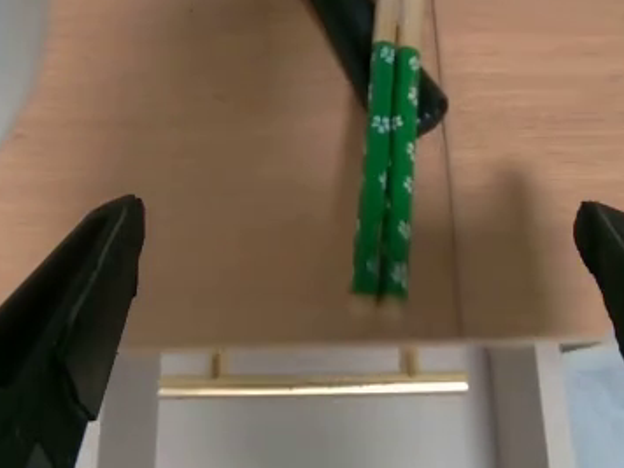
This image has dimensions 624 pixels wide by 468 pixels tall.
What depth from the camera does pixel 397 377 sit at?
29.6cm

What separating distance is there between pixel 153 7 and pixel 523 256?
0.163 meters

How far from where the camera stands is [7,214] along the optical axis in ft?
0.634

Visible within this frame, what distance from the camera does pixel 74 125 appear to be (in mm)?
203

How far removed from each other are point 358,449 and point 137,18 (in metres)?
0.455

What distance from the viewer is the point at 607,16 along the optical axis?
0.217m

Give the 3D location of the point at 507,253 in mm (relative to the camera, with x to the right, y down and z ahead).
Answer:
(64, 6, 189)

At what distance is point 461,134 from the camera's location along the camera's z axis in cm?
20.3

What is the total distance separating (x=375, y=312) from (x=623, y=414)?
89.1 centimetres

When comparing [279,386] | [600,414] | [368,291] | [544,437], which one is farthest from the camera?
[600,414]

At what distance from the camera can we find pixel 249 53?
0.214 m

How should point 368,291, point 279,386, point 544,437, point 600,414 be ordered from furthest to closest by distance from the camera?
point 600,414 > point 544,437 > point 279,386 > point 368,291

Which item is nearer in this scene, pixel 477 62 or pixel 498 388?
pixel 477 62

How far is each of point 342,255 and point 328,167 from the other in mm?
32

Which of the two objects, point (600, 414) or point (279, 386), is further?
point (600, 414)

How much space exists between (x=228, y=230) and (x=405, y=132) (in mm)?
67

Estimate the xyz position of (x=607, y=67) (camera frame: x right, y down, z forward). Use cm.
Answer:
(10.9, -6.2, 21.0)

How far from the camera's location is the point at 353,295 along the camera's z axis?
18.6cm

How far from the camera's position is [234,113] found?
206 mm

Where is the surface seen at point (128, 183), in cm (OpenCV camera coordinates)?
(-6.2, -1.7, 19.7)

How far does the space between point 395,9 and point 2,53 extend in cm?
13.3

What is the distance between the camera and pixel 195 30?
217 mm
